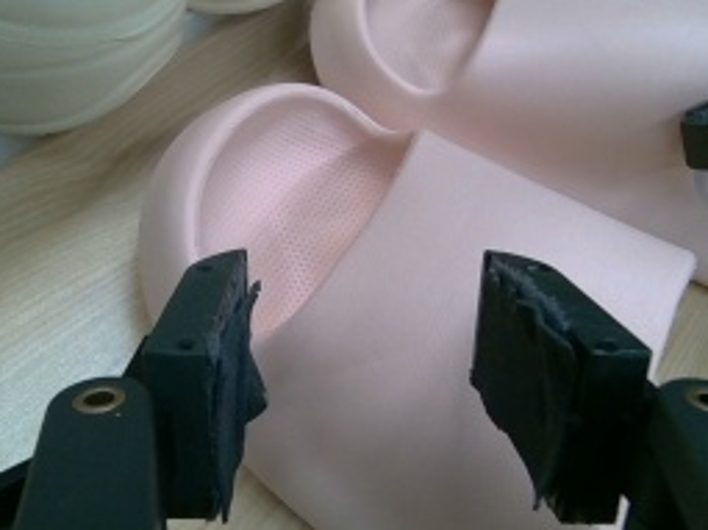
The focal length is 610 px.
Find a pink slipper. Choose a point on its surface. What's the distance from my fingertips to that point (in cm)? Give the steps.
Where the fingertips would meet: at (359, 302), depth ≈ 11.2 cm
Pink slipper: at (295, 198), depth ≈ 18.6 cm
Ahead = object depth - fingertip depth = 18.6 - 11.2 = 7.4 cm
Right of the fingertips ≈ -1.3 cm
Down from the fingertips ≈ -3.1 cm
Distance = √(ahead² + right² + down²) = √(7.4² + (-1.3)² + (-3.1)²) = 8.1 cm
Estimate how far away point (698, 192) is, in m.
0.224
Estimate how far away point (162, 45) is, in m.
0.175
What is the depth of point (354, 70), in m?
0.214
